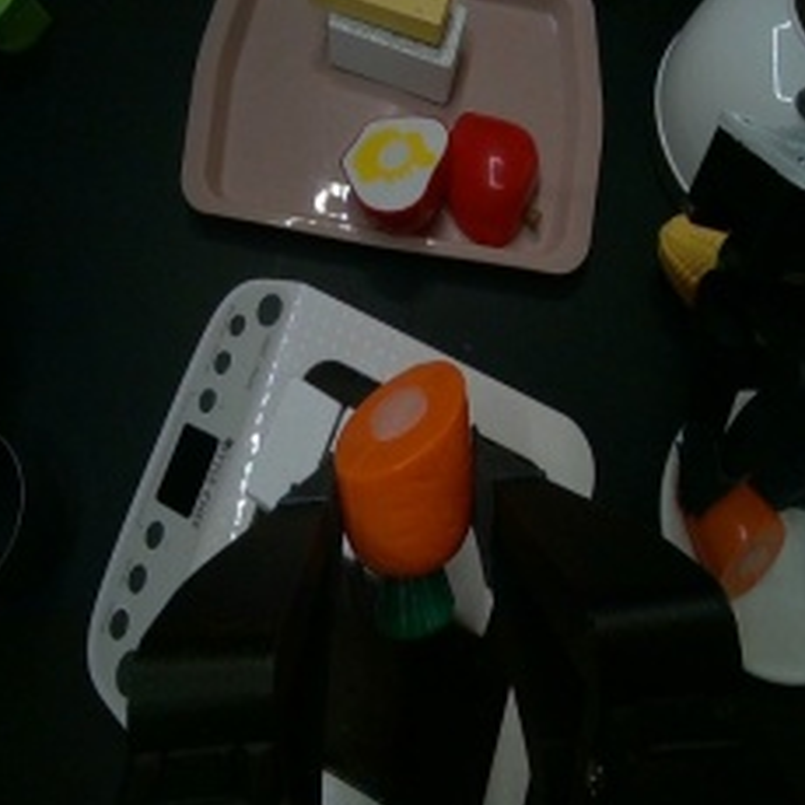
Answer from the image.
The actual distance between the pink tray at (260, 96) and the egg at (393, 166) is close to 11 cm.
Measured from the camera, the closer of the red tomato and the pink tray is the red tomato.
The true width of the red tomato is 4 cm.
